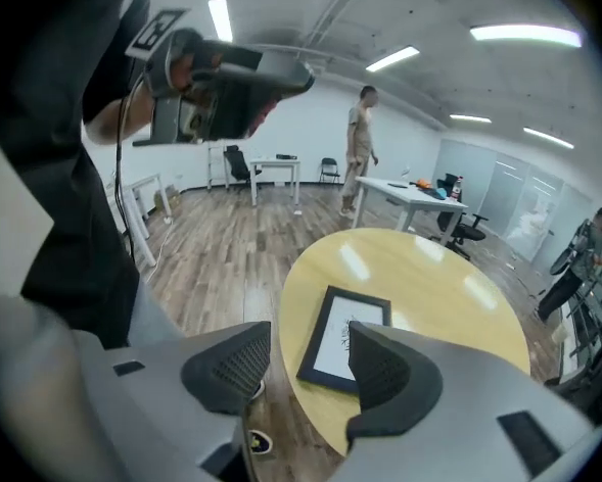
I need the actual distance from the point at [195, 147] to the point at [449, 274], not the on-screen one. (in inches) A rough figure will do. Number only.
192

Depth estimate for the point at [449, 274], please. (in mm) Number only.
318

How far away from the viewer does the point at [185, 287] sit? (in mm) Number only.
1080

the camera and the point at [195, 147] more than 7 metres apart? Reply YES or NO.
NO

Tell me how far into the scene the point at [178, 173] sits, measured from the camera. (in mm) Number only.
3368

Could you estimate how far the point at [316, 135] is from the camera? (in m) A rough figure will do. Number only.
3.60

